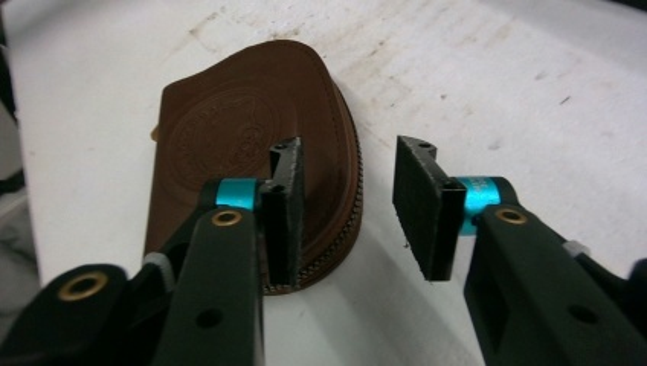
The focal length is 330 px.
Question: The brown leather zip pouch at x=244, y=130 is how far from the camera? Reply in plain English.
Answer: I'd estimate 132 mm.

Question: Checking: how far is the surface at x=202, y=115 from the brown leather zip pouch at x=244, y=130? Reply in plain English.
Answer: My estimate is 26 mm.

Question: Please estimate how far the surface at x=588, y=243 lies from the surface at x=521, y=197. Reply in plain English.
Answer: Looks like 23 mm.

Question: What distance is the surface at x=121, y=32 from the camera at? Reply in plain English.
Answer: The surface at x=121, y=32 sits about 262 mm away.

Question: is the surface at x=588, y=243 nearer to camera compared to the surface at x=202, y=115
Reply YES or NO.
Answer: YES

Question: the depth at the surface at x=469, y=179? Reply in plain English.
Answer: About 83 mm.

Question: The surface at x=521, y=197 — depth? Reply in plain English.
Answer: Around 114 mm.

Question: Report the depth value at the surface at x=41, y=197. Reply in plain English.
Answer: 192 mm, roughly.

